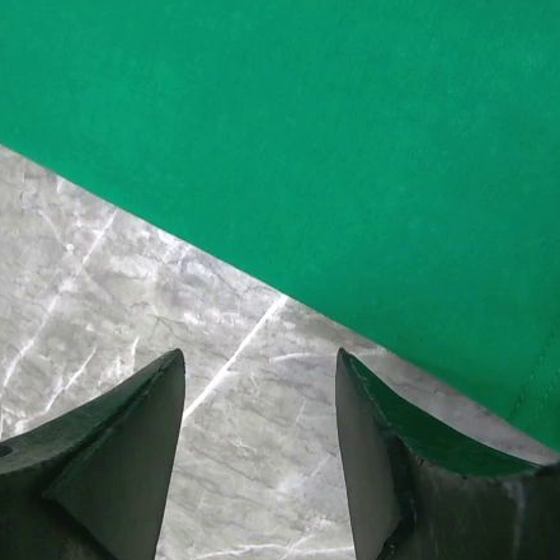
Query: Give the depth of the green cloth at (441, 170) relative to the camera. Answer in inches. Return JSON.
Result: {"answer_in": 5.8}
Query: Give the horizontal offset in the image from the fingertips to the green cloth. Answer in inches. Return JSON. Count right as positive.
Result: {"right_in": 2.1}
